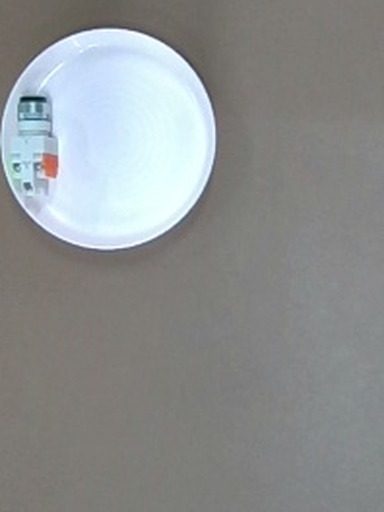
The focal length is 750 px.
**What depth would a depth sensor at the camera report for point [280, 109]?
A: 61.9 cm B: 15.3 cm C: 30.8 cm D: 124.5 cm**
A

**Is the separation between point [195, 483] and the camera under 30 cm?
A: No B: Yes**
A

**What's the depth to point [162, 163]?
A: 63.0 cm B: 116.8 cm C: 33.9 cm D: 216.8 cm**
A

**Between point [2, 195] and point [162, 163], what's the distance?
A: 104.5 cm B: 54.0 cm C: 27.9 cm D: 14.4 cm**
D

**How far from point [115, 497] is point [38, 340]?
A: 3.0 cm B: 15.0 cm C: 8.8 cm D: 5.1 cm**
B

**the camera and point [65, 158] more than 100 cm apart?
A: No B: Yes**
A

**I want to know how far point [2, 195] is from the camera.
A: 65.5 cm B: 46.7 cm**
A

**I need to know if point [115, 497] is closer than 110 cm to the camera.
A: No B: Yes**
B

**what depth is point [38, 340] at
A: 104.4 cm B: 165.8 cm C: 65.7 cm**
C

